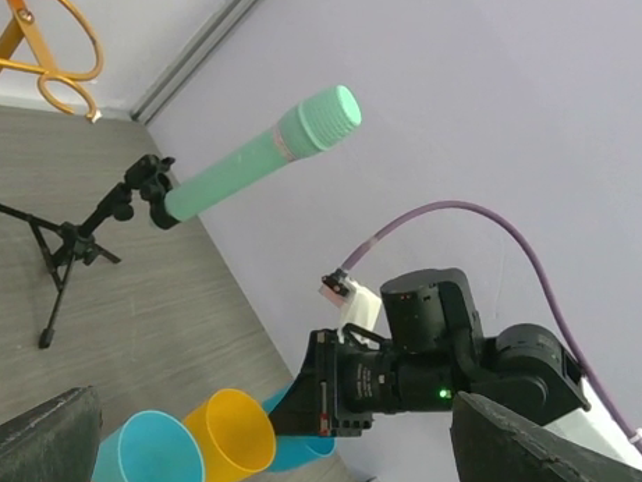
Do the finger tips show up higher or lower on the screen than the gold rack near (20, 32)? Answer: lower
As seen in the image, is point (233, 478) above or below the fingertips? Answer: below
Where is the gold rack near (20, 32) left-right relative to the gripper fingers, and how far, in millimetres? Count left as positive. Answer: 151
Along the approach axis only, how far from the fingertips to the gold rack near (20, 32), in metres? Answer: 0.276
